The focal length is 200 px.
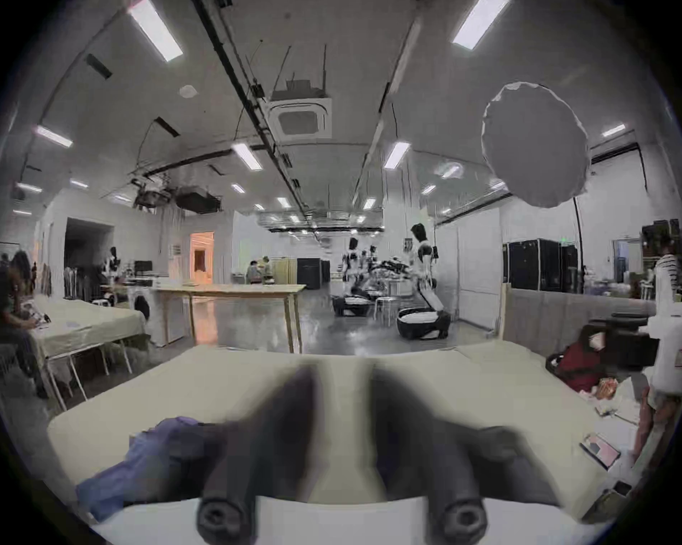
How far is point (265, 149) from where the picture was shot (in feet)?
12.284

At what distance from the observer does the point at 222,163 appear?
241.51 inches

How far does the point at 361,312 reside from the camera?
151.26 inches

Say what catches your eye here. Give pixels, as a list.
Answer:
- shirt (146, 462)

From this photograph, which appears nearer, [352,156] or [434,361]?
[434,361]

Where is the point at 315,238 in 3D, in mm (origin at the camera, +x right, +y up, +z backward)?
(-1052, 1428, -8419)

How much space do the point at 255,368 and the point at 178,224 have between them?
777.3 cm

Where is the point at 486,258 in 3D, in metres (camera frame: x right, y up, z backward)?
(2.107, 0.199, -2.475)

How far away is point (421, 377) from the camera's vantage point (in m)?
0.770

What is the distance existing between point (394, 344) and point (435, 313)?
0.675 m

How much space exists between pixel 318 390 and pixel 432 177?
8508mm

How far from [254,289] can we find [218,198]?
616.6cm

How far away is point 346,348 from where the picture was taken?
2.316 meters

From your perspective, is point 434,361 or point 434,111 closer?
point 434,361

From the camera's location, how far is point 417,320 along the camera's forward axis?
94.47 inches

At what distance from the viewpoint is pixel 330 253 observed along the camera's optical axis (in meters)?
8.367

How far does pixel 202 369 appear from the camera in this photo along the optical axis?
0.768 m
